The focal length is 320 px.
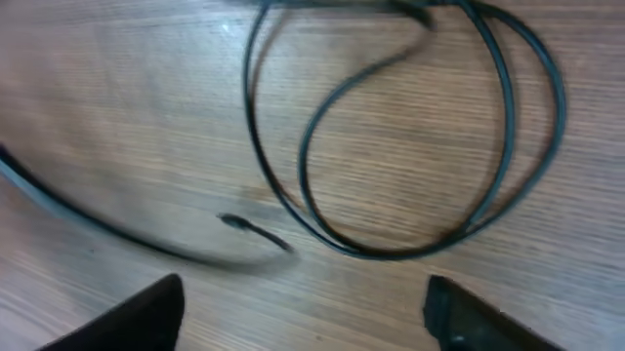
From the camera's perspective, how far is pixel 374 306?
0.20m

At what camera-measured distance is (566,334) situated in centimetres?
16.1

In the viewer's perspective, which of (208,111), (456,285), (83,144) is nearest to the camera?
(456,285)

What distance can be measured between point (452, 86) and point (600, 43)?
53 millimetres

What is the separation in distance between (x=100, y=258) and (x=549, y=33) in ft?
1.16

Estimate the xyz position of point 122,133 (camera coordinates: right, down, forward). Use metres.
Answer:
(-0.133, -0.030, 0.223)

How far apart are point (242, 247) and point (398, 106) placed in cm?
13.9

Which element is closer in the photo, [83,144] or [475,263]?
[475,263]

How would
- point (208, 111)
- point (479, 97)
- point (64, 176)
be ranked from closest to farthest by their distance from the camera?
1. point (479, 97)
2. point (208, 111)
3. point (64, 176)

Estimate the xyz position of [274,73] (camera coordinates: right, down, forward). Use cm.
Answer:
(-1.9, -5.4, 16.9)

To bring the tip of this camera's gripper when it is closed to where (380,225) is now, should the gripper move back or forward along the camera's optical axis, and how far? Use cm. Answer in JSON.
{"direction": "forward", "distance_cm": 8.2}

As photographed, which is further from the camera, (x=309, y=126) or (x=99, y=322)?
(x=309, y=126)

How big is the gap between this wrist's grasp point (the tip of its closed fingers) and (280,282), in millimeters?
130

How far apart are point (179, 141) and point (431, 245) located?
0.17 meters

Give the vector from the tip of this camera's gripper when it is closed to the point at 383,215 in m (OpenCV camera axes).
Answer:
(0.041, -0.012, 0.080)

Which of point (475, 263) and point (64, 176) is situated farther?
point (64, 176)

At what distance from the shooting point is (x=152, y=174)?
0.740 ft

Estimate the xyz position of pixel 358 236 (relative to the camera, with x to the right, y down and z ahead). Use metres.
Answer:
(0.029, 0.036, 0.184)

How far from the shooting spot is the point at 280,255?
209mm

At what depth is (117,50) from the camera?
7.90 inches

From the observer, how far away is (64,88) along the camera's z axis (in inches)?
9.01

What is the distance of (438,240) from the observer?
0.17 m

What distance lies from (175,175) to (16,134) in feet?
0.55

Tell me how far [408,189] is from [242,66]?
112 millimetres

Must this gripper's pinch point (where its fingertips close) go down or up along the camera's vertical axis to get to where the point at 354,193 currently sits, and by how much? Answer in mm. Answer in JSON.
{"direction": "up", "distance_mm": 24}

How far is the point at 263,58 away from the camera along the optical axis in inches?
6.65

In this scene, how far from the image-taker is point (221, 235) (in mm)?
222
